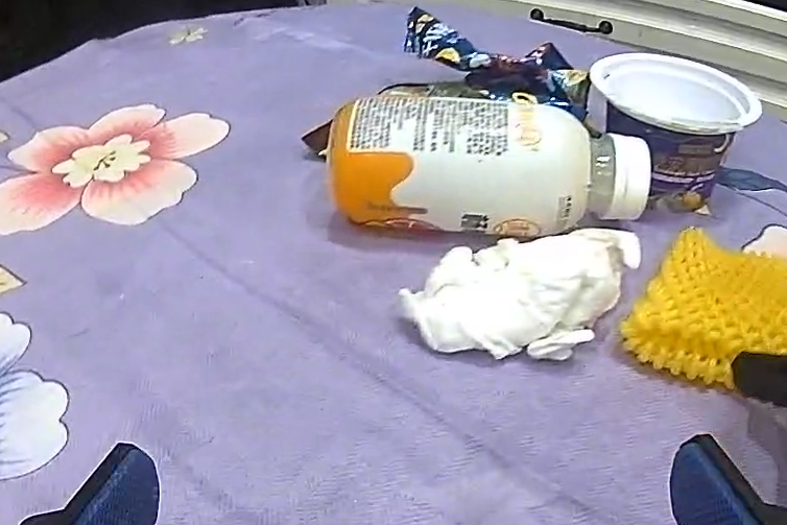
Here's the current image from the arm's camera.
Suppose the white tissue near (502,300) and the blue wrapper were aligned directly in front of the lens, one behind the other. Which would hide the other, the white tissue or the blue wrapper?
Answer:
The white tissue
If the robot must leave behind whichever item appears nearer the top of the photo, which of the white tissue or the blue wrapper does it take?
Answer:
The white tissue
In pixel coordinates where y counts downward from the top row, which of the white tissue or the blue wrapper has the smaller y value?
Answer:
The blue wrapper
If a flash went off at the camera, which object would its light reach first, the blue wrapper or the white tissue?
Answer:
The white tissue
When the blue wrapper and the paper cup are slid together sideways, which edge of the paper cup makes contact, right or left?
Answer:
Left
After turning the image a quarter turn counterclockwise, would the white tissue sit below or above the paper cup?
Answer:
Below
